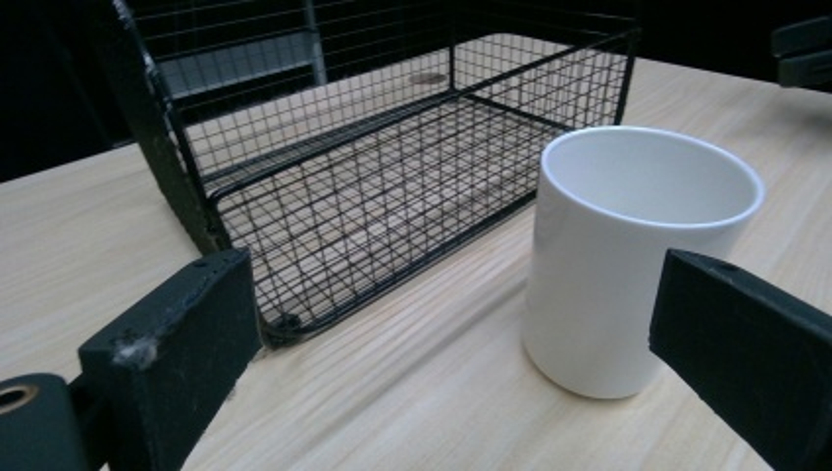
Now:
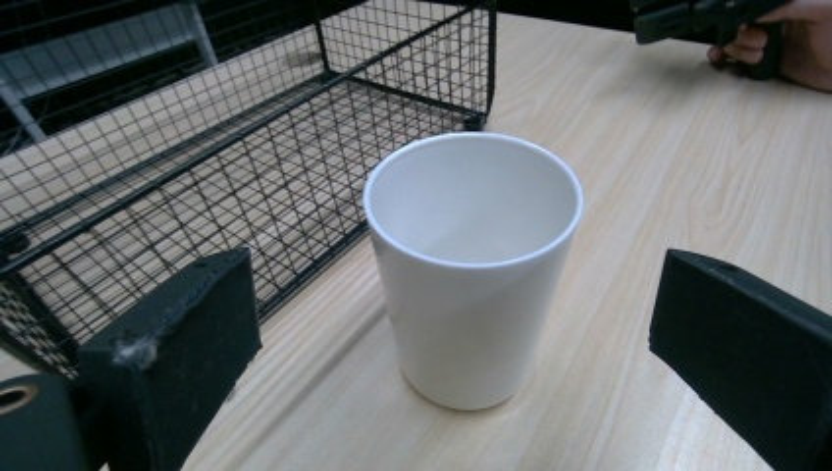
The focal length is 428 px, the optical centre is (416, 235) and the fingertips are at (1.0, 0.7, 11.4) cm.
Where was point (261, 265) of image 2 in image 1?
[378, 250]
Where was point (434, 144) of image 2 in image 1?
[590, 135]
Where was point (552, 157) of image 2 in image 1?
[723, 153]
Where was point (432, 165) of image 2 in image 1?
[589, 156]
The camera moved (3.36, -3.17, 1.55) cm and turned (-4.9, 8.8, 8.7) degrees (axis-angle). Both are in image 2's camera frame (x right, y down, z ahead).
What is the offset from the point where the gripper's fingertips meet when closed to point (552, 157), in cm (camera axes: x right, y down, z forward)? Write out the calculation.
Same point in image 1: (723, 153)
Lens distortion: small
With the camera's turn undone = (723, 153) rotated by (4.9, -8.8, -8.7) degrees = (622, 85)
Parallax in y = 85 − 157 = -72 px
Pixels from centre = 85 − 235 = -150 px
Depth = (focal length × move down − pixels from centre × move ahead) ÷ parallax = (428 × (-3.17) − (-150) × 1.55) ÷ (-72) = (-1356.76 − (-232.5)) ÷ (-72) = -1124.26 ÷ (-72) = 15.6 cm
Right of the camera = (x − centre x) × depth ÷ focal length = (552 − 416) × 15.6 ÷ 428 = 5.0 cm
Down from the camera = (y − centre y) × depth ÷ focal length = (157 − 235) × 15.6 ÷ 428 = -2.8 cm
Offset = (right, down, depth) − fingertips = (5.0, -2.8, 15.6) − (1.0, 0.7, 11.4) = (4.0, -3.5, 4.2) cm
Is that point where the fingertips would close? no
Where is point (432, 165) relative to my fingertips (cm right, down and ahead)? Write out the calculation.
Same point in image 1: (589, 156)
Lens distortion: small
With the camera's turn undone = (589, 156) rotated by (4.9, -8.8, -8.7) degrees = (503, 102)
Parallax in x = 503 − 432 = 71 px
Pixels from centre = 503 − 416 = 87 px
Depth = (focal length × move right − pixels from centre × move ahead) ÷ parallax = (428 × 3.36 − 87 × 1.55) ÷ 71 = (1438.08 − 134.85) ÷ 71 = 1303.23 ÷ 71 = 18.4 cm
Right of the camera = (x − centre x) × depth ÷ focal length = (432 − 416) × 18.4 ÷ 428 = 0.7 cm
Down from the camera = (y − centre y) × depth ÷ focal length = (165 − 235) × 18.4 ÷ 428 = -3.0 cm
Offset = (right, down, depth) − fingertips = (0.7, -3.0, 18.4) − (1.0, 0.7, 11.4) = (-0.3, -3.7, 7.0) cm
Is that point where the fingertips would close? no
